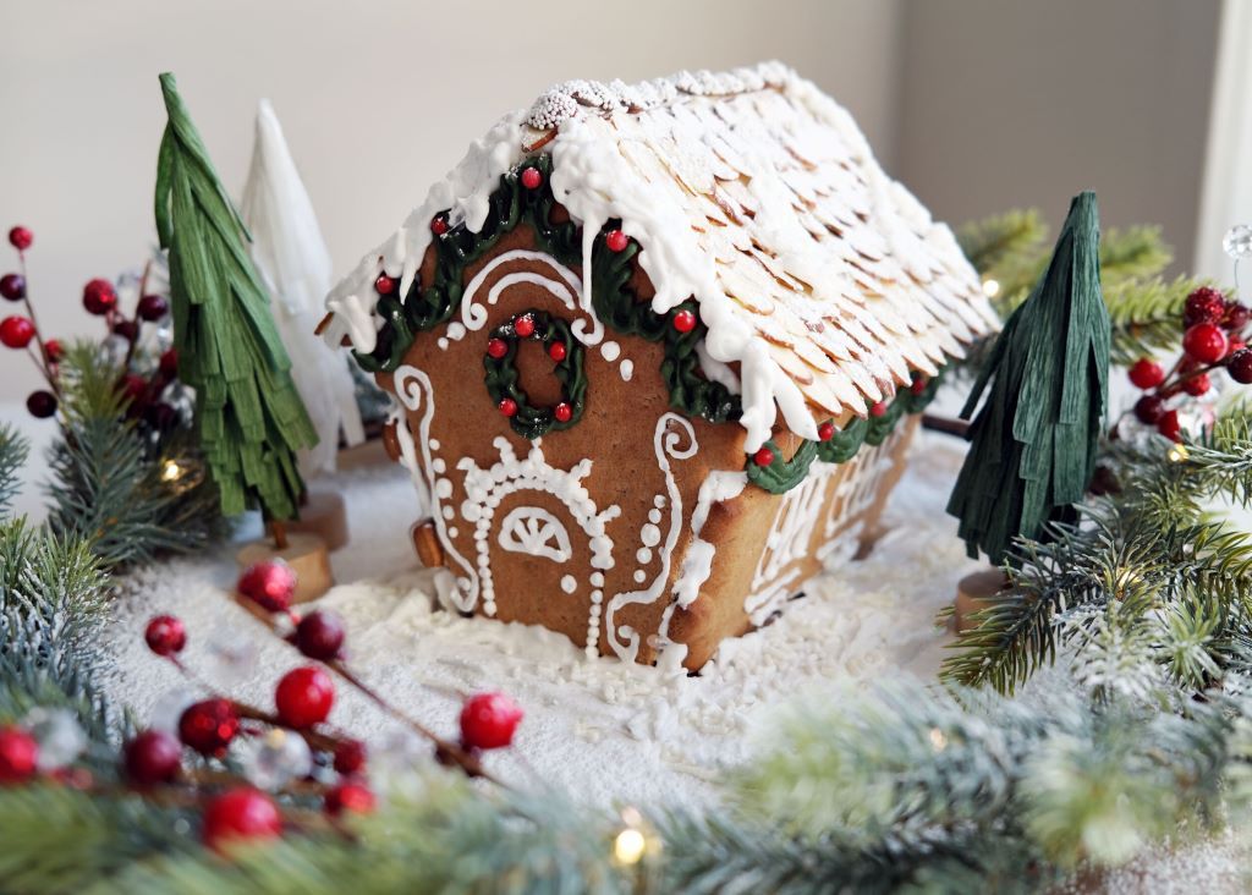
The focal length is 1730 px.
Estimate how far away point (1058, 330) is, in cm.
54.1
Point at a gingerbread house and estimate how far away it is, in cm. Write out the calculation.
Position in the image: (659, 355)
Edges: (418, 549), (884, 174)
Size in pixels = √((884 − 418)² + (549 − 174)²) = 598 px
Actual size ≈ 18.8 cm
Depth = focal length × actual size / size in pixels = 1730 × 18.8 / 598 = 54.4 cm
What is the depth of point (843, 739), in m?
0.400
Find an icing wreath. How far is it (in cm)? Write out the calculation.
Position in the image: (509, 373)
Edges: (523, 312), (545, 433)
Size in pixels = √((545 − 523)² + (433 − 312)²) = 123 px
Actual size ≈ 3.8 cm
Depth = focal length × actual size / size in pixels = 1730 × 3.8 / 123 = 53.4 cm
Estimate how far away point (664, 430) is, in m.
0.525
